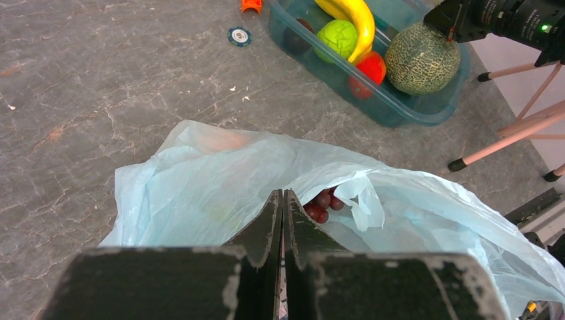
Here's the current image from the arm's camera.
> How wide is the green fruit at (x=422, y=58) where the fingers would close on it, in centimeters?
11.2 cm
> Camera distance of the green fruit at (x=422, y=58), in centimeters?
44.8 cm
